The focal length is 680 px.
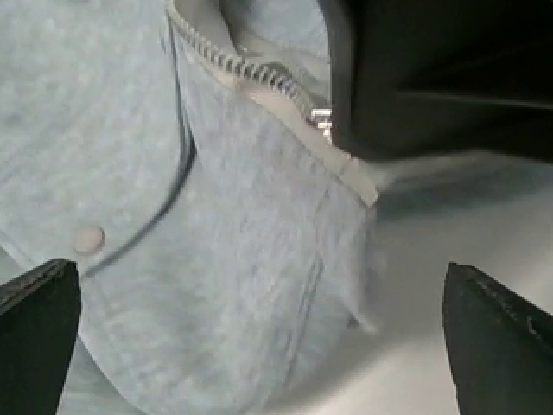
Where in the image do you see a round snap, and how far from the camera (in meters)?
(90,237), 0.313 meters

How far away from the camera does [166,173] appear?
0.32 metres

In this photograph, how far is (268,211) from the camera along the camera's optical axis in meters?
0.24

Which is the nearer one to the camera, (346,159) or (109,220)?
(346,159)

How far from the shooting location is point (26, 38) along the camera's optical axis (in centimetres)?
34.1

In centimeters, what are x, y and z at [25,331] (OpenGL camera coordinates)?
(-4.5, -2.2, -12.1)

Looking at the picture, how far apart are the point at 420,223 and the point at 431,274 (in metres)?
0.02

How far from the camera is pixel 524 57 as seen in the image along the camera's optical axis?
89 millimetres

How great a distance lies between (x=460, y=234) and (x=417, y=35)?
0.23 m

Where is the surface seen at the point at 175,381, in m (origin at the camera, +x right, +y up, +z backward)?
(-0.040, -0.069, -0.272)

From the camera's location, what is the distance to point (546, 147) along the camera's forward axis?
0.11m

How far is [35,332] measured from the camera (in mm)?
125

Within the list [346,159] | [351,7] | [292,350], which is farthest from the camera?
[292,350]

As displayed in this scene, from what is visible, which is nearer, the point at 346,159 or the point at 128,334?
the point at 346,159

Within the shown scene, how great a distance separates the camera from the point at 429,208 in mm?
309

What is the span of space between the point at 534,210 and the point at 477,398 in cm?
19.6

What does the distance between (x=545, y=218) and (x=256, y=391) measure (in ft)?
0.49

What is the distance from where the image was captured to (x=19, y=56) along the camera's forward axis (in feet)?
1.11
